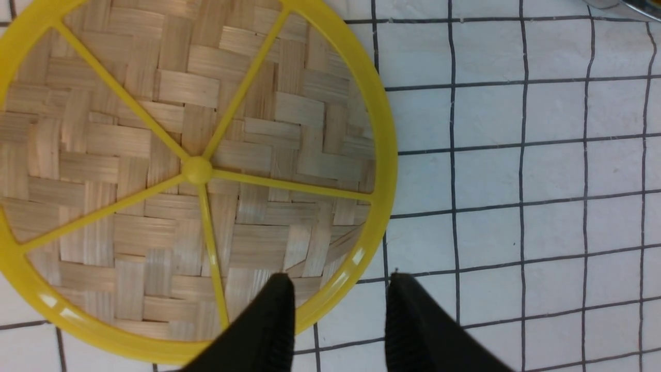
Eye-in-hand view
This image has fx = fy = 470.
what's the real distance the point at (531, 341) to the point at (65, 40)
Answer in cm. -> roughly 33.1 cm
Judging by depth only, is the point at (531, 341) nearer to the viewer than the point at (161, 154)? -> No
Could you estimate how far the point at (334, 170) is from the camera? Answer in cm. -> Roughly 25.3 cm.
How far is the point at (626, 133) from me, looking through this camera? Answer in cm. -> 31.6 cm, roughly.
which is nearer, the point at (419, 97) or the point at (65, 40) -> The point at (65, 40), I think.
Tell me how far into the scene the point at (26, 149) sits, measured from the camera. Answer in cm. -> Its depth is about 22.3 cm.
how far the point at (419, 97) from the point at (334, 170)
Answer in cm. -> Somewhere around 7.4 cm.
Please give distance of the point at (161, 154) from the point at (26, 149). Answer in cm. -> 6.4 cm
